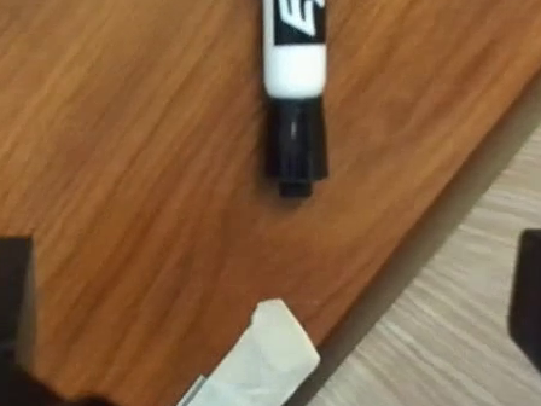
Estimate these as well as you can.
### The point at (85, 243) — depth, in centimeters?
24.6

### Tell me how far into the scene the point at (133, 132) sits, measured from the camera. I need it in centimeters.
24.4

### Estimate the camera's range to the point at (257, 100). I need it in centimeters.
25.4

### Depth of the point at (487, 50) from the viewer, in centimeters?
27.2

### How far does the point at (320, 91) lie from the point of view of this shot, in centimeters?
25.0

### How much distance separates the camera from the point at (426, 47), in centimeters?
26.6

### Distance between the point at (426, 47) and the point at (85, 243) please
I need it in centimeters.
11.4

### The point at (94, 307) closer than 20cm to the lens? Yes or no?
No

